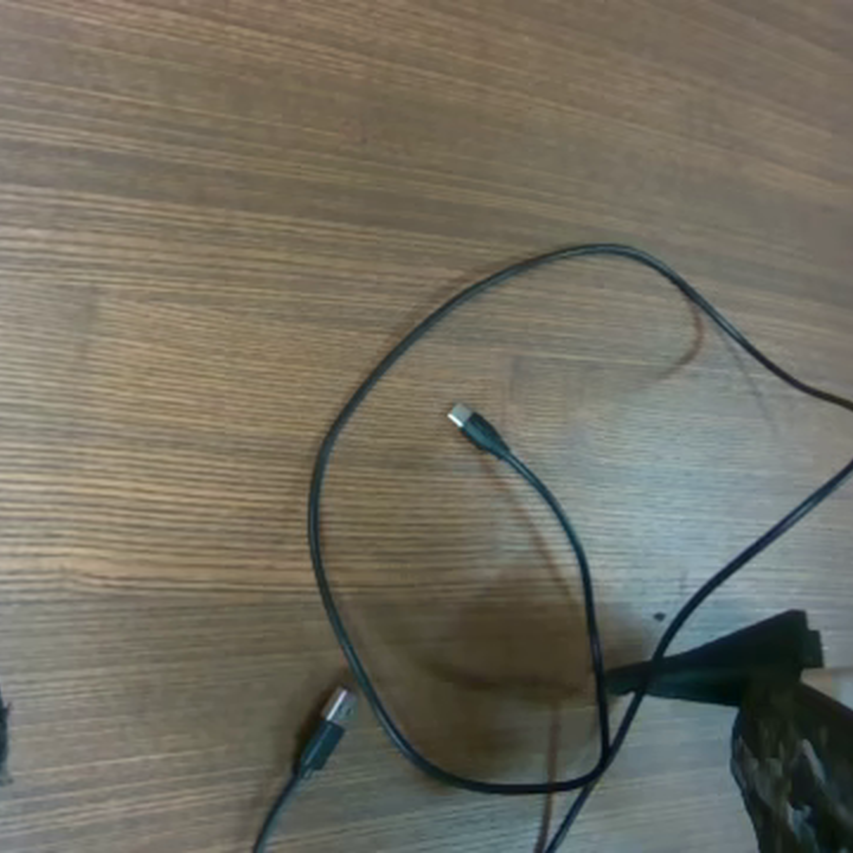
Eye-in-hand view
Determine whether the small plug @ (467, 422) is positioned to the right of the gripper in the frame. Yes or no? yes
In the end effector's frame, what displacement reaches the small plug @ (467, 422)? right 37 mm / down 62 mm / forward 209 mm
